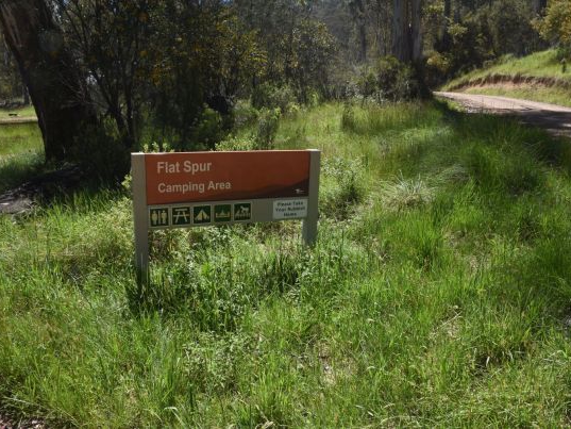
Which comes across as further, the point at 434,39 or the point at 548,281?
the point at 434,39

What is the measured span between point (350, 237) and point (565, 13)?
17.8m

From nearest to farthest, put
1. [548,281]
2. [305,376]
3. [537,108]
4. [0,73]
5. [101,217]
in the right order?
[305,376] → [548,281] → [101,217] → [537,108] → [0,73]

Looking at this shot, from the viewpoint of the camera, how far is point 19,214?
5078mm

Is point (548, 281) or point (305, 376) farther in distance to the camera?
point (548, 281)

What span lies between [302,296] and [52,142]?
687 cm

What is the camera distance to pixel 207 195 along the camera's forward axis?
355 cm

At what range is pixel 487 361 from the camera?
258cm

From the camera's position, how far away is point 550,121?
33.9 ft

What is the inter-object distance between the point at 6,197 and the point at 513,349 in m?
5.58

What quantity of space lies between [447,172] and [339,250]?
227cm

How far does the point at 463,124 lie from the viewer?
7.41m

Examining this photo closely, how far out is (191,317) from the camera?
10.1ft

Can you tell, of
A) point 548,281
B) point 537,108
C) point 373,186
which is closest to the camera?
point 548,281

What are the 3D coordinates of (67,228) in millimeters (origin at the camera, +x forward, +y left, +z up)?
(4439, 1938, -123)

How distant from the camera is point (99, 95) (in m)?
8.73

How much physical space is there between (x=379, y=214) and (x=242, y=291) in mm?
1864

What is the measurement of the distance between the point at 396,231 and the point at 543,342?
1.63 meters

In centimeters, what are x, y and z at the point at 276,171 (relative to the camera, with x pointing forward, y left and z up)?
(378, 6, 32)

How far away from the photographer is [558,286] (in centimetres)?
320

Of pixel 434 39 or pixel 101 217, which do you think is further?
pixel 434 39

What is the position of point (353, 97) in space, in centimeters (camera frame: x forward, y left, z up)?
(1379, -187, 322)

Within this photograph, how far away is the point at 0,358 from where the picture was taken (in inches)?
108
